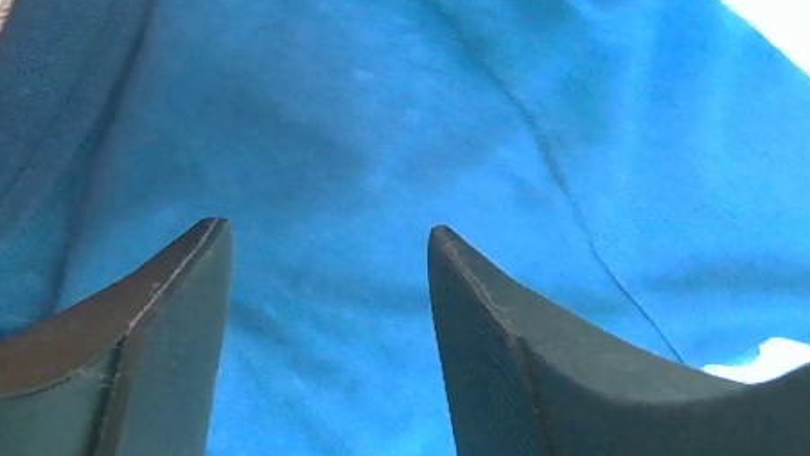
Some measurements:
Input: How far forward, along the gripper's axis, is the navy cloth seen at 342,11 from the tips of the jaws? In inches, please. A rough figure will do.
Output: The navy cloth seen at 342,11: 2in.
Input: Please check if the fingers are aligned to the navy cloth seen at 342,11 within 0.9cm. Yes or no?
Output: no
